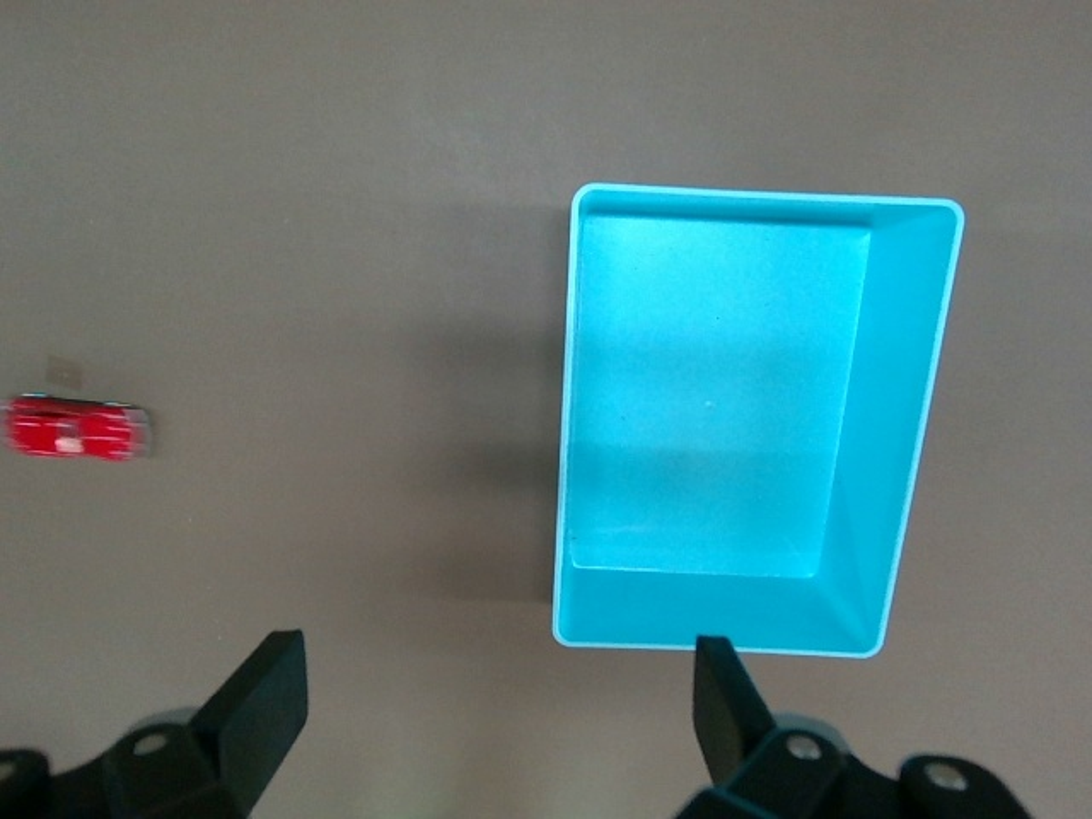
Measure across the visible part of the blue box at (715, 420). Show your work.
Physical size ≈ 25.5 cm
Opposite edges: (564, 413), (923, 430)
Size in the image = √((923 − 564)² + (430 − 413)²) = 359 px
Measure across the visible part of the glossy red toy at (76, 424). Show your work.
Physical size ≈ 4.4 cm
Opposite edges: (75, 456), (78, 401)
Size in the image = √((78 − 75)² + (456 − 401)²) = 55 px
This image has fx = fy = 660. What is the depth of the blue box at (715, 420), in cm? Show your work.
Distance from the camera = focal length × physical size / size in the image = 660 × 25.5 / 359 = 46.9 cm
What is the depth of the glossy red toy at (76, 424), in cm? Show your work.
Distance from the camera = focal length × physical size / size in the image = 660 × 4.4 / 55 = 52.8 cm
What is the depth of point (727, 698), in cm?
12.0
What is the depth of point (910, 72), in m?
0.47
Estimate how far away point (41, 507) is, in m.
0.56
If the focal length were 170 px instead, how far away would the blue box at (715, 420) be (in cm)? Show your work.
Distance from the camera = focal length × physical size / size in the image = 170 × 25.5 / 359 = 12.1 cm
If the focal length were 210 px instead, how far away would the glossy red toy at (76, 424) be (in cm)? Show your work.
Distance from the camera = focal length × physical size / size in the image = 210 × 4.4 / 55 = 16.8 cm
